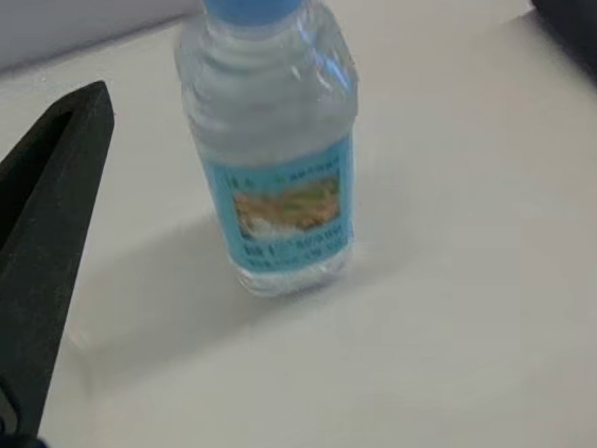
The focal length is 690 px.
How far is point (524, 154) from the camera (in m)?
0.367
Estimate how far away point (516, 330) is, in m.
0.307
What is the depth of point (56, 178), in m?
0.093
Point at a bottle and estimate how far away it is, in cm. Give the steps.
Location: (262, 56)
Endpoints: (191, 127), (356, 76)
Size in the image = √((356 - 191)² + (127 - 76)²) = 173 px
Physical size ≈ 5.8 cm
Distance from the camera = focal length × physical size / size in the image = 690 × 5.8 / 173 = 23.1 cm
